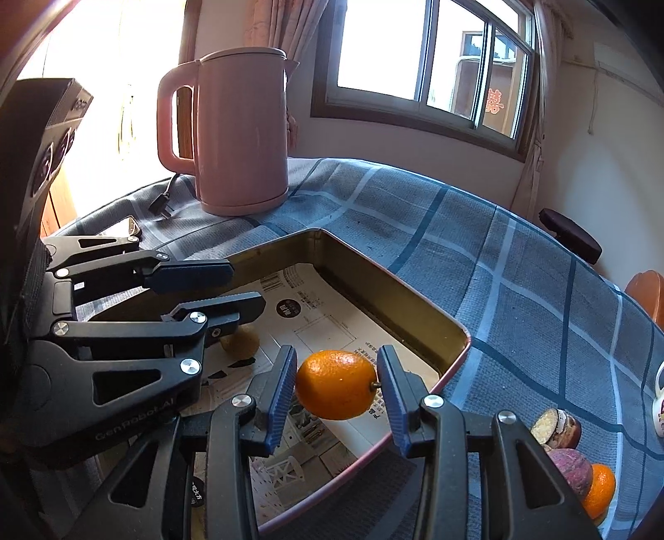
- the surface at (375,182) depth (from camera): 325 millimetres
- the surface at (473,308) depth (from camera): 204 millimetres
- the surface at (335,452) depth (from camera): 114 millimetres
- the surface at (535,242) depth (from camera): 240 millimetres
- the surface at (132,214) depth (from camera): 284 millimetres
